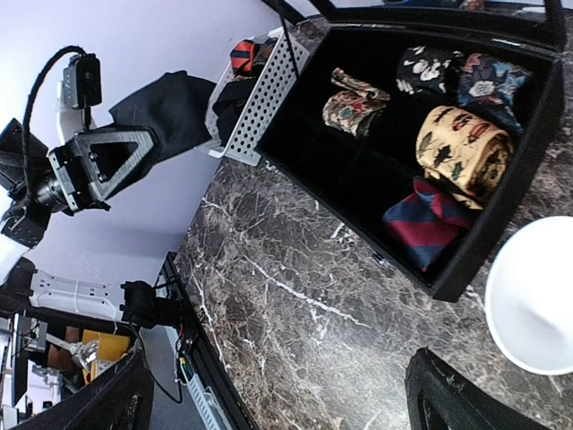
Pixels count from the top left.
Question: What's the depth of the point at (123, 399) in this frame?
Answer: 0.072 m

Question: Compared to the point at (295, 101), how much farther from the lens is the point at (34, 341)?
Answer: 0.275 m

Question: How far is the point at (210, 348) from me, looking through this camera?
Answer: 0.535 m

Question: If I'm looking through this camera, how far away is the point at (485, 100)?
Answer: 0.208 m

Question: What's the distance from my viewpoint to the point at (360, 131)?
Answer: 0.345 m

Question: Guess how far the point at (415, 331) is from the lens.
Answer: 0.280 m

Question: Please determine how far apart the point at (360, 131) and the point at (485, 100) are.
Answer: 0.159 m

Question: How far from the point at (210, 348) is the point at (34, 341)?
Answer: 0.712 m

